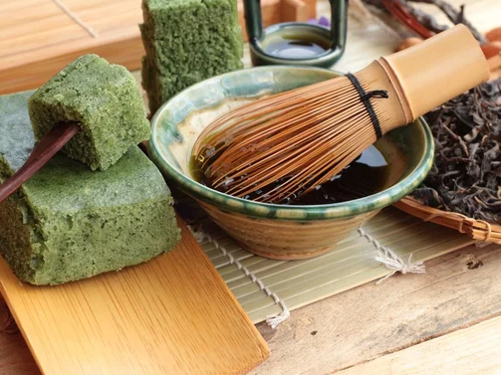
(1) How much jaw opening does the ceramic bowl at (x=272, y=217) require? (in centimeters)
Solution: 10.0
(2) how long is the bamboo whisk actually, not in the image
(in centimeters)
Solution: 11.7
(3) From the camera, how far is the green tea cake at (x=61, y=199)? (in centimeters)
Solution: 41.5
